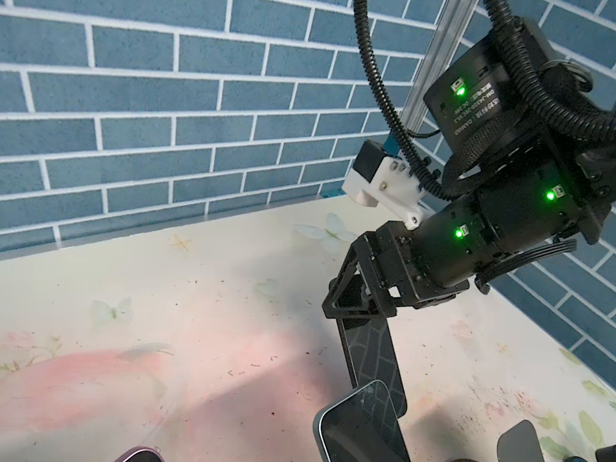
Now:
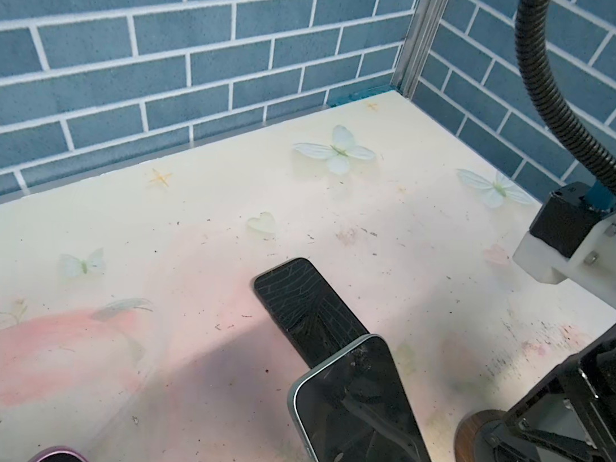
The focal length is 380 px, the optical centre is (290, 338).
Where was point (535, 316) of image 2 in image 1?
[494, 382]
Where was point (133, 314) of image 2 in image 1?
[156, 356]
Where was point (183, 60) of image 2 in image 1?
[210, 152]
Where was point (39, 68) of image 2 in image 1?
[94, 147]
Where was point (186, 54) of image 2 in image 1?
[213, 148]
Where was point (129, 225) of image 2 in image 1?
[153, 280]
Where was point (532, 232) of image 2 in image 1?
moved
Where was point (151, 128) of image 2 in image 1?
[174, 201]
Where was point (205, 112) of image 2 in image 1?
[220, 192]
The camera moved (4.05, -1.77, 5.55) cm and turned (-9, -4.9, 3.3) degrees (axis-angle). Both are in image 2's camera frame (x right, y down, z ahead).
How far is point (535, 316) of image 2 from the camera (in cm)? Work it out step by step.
In image 1: (494, 382)
Lens distortion: small
With the camera's turn undone = (494, 382) rotated by (9, 4.9, -3.3) degrees = (538, 309)
Shift in y = 309 − 316 = -7 px, too small to triangulate
Depth ≈ 44.2 cm
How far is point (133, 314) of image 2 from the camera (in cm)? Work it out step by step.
In image 1: (156, 356)
Lens distortion: small
With the camera's turn undone = (156, 356) rotated by (9, 4.9, -3.3) degrees = (191, 303)
Shift in x = 191 − 133 = 58 px
Pixels from centre = 191 − 290 = -99 px
Depth = (focal length × move right − pixels from centre × move ahead) ÷ shift = (380 × 4.05 − (-99) × 5.55) ÷ 58 = (1539 − (-549.45)) ÷ 58 = 2088.45 ÷ 58 = 36.0 cm
